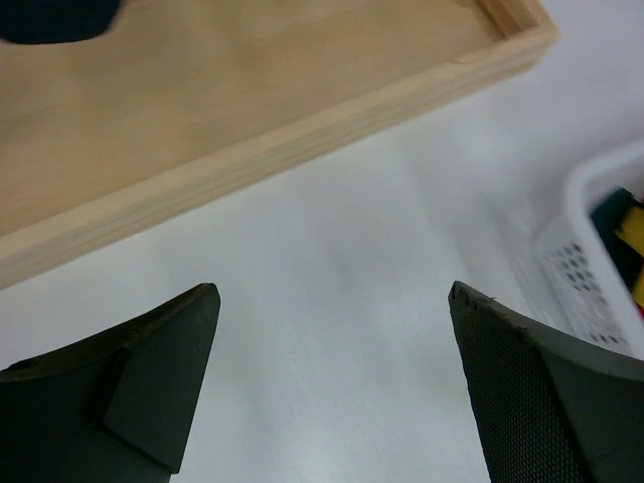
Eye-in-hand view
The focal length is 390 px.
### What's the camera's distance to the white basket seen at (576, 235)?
26.9 cm.

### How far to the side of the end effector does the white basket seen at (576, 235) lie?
Right by 17.0 cm.

